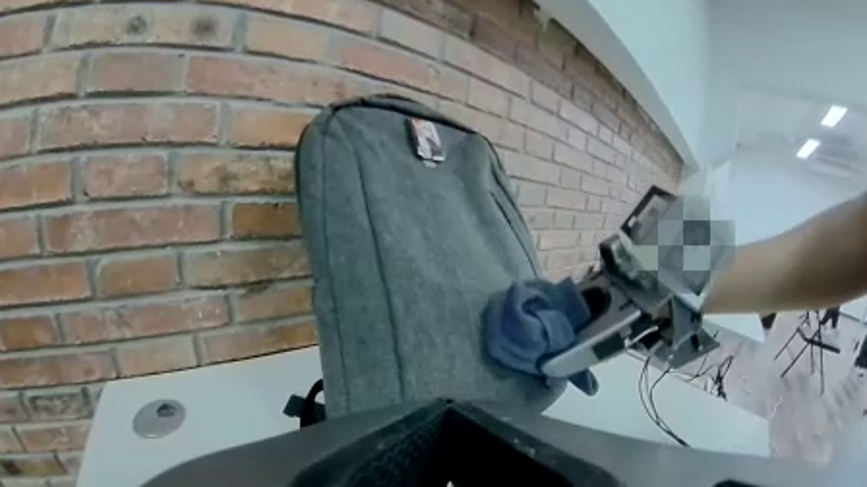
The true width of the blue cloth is 7.2cm.
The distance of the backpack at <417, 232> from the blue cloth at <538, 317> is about 13.4cm.
